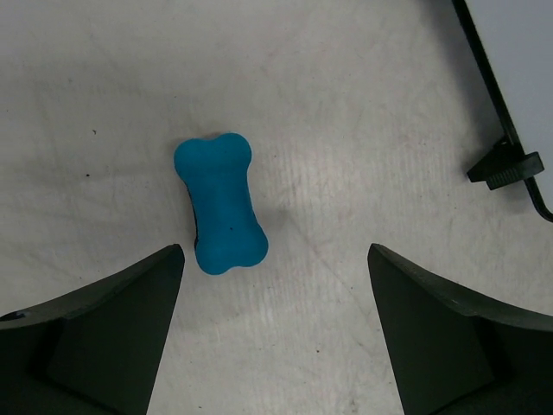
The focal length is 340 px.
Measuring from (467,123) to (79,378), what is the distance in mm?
249

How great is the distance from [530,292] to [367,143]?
0.606 feet

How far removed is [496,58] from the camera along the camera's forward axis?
7.42 inches

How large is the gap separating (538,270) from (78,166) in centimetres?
32.7

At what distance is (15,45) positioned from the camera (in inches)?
6.30

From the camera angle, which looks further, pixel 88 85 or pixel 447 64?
pixel 447 64

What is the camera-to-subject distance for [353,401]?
23.9 centimetres

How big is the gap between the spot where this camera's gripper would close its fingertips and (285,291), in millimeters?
72

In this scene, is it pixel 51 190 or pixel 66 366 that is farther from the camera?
pixel 51 190

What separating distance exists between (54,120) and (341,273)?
7.24 inches

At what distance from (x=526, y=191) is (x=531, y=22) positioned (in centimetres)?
12.2

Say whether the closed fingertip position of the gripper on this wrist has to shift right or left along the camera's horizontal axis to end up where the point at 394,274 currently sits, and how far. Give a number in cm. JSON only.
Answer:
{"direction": "right", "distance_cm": 4.2}

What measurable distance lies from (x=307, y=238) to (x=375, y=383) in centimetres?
12.2

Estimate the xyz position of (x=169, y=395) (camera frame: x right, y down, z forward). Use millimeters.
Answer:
(-67, 112, 206)

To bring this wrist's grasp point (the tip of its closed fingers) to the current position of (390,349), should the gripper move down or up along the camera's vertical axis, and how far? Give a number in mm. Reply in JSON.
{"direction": "down", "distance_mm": 33}

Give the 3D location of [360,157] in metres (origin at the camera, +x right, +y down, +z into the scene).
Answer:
(0.051, -0.034, 0.212)

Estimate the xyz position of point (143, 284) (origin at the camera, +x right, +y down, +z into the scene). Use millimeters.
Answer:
(-43, 23, 107)

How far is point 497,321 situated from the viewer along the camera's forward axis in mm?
67

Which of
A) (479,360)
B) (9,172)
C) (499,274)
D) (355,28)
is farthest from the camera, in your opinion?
(499,274)

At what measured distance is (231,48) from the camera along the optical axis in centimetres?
18.4

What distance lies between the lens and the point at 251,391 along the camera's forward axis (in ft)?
0.72

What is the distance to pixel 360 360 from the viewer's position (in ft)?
0.77

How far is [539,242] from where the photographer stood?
0.846 ft

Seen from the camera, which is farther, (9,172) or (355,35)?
(355,35)

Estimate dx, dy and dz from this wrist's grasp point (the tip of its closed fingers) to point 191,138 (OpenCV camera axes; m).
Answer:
(-0.042, -0.054, 0.021)

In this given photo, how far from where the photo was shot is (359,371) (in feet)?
0.78

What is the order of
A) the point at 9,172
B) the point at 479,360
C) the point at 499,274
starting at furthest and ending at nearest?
1. the point at 499,274
2. the point at 9,172
3. the point at 479,360
